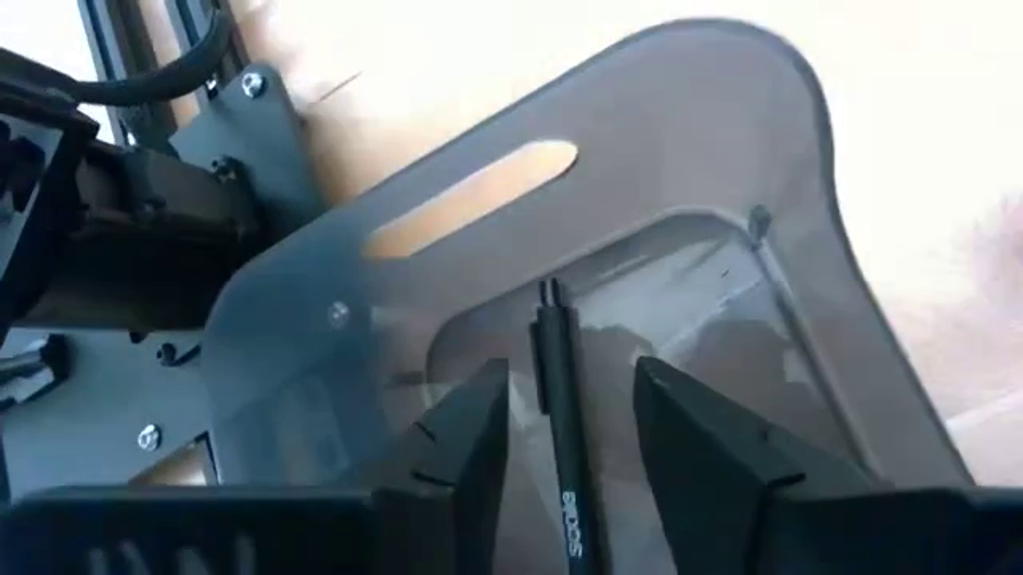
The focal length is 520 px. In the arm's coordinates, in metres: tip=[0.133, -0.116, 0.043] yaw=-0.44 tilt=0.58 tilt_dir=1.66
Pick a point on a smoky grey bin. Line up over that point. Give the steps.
Smoky grey bin: pixel (768, 304)
Going straight down, the gripper lands at: (608, 376)
Error right in the image ≈ 0.048 m
Error up in the image ≈ 0.020 m
Image right, in the arm's axes = (cos(yaw), sin(yaw)) = (cos(-0.44), sin(-0.44)) = (0.905, -0.426)
Image up, in the arm's axes = (-sin(yaw), cos(yaw)) = (0.426, 0.905)
Move = error right × image right + error up × image up = 0.048 × (0.905, -0.426) + 0.020 × (0.426, 0.905) = (0.052, -0.002) m
Goal = tip + move = (0.133, -0.116) + (0.052, -0.002) = (0.185, -0.118) m
Distance to move = √(0.052² + (-0.002)²) = 0.052 m
Already lined up (within 0.02 m)? 0.052 ≥ 0.02, so no
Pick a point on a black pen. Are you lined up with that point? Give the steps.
Black pen: pixel (558, 384)
Going straight down, the gripper lands at: (608, 376)
Error right in the image ≈ -0.013 m
Error up in the image ≈ -0.002 m
Image right, in the arm's axes = (cos(yaw), sin(yaw)) = (cos(-0.44), sin(-0.44)) = (0.905, -0.426)
Image up, in the arm's axes = (-sin(yaw), cos(yaw)) = (0.426, 0.905)
Move = error right × image right + error up × image up = -0.013 × (0.905, -0.426) + (-0.002) × (0.426, 0.905) = (-0.013, 0.004) m
Goal = tip + move = (0.133, -0.116) + (-0.013, 0.004) = (0.120, -0.112) m
Distance to move = √((-0.013)² + 0.004²) = 0.014 m
Lined up (within 0.02 m)? 0.014 < 0.02, so yes
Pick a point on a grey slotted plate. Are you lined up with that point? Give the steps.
Grey slotted plate: pixel (481, 192)
Going straight down, the gripper lands at: (608, 376)
Error right in the image ≈ -0.042 m
Error up in the image ≈ 0.065 m
Image right, in the arm's axes = (cos(yaw), sin(yaw)) = (cos(-0.44), sin(-0.44)) = (0.905, -0.426)
Image up, in the arm's axes = (-sin(yaw), cos(yaw)) = (0.426, 0.905)
Move = error right × image right + error up × image up = -0.042 × (0.905, -0.426) + 0.065 × (0.426, 0.905) = (-0.010, 0.077) m
Goal = tip + move = (0.133, -0.116) + (-0.010, 0.077) = (0.123, -0.039) m
Distance to move = √((-0.010)² + 0.077²) = 0.078 m
Lined up (within 0.02 m)? 0.078 ≥ 0.02, so no
